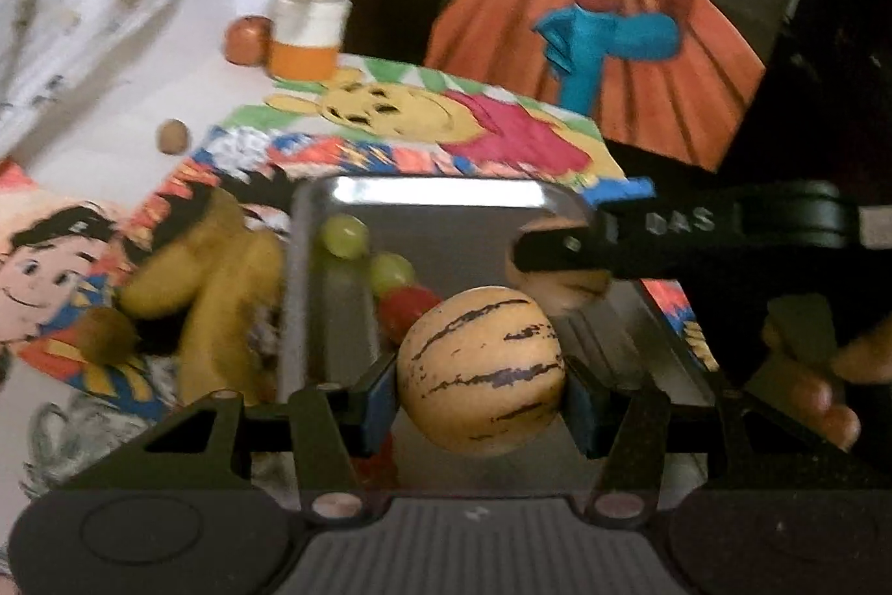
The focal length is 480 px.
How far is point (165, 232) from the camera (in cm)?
23.9
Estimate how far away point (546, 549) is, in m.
0.051
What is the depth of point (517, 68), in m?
0.764
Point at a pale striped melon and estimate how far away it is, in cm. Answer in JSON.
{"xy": [482, 371], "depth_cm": 11.6}
